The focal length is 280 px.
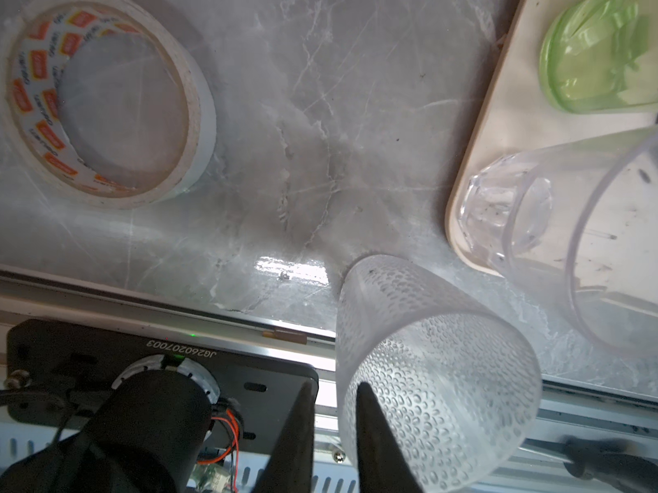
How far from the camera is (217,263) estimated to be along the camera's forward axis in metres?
0.183

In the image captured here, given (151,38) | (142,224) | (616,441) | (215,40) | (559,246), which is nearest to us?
(559,246)

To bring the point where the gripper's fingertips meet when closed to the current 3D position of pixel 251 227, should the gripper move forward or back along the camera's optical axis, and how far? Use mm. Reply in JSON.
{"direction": "forward", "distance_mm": 83}

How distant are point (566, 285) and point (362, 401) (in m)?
0.083

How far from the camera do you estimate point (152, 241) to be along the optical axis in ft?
0.579

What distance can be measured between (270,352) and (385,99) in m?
0.176

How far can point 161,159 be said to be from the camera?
0.164m

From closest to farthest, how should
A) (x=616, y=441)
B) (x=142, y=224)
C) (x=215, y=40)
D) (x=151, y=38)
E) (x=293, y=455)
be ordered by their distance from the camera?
(x=293, y=455) → (x=151, y=38) → (x=215, y=40) → (x=142, y=224) → (x=616, y=441)

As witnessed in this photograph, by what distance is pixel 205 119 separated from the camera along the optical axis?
14.5 centimetres

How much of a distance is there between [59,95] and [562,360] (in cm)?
38.1

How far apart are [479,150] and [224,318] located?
20.0cm

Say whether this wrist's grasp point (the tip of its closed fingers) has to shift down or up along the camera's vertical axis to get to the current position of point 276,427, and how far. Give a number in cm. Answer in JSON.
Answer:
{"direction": "down", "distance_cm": 7.5}

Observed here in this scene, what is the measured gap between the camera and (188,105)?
0.137m

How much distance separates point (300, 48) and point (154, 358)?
8.06 inches

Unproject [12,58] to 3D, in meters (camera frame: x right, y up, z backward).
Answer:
(-0.144, 0.080, -0.129)

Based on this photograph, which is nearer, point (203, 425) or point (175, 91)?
point (175, 91)

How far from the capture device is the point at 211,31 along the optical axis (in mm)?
149

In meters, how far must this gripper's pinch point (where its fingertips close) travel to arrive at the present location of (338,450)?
0.167

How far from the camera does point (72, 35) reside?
0.459ft

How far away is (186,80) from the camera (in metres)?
0.134

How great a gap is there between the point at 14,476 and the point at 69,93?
0.168 m

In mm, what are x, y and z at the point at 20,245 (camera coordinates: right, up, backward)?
(-187, 1, -173)

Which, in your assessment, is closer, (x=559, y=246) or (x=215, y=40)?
(x=559, y=246)

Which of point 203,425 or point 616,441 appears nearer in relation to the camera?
point 203,425

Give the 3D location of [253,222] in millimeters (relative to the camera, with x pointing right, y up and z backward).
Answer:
(-48, 14, -177)

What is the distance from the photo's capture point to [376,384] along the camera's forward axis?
137 mm

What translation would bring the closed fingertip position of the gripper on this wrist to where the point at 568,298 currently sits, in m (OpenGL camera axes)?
(0.086, 0.032, -0.004)
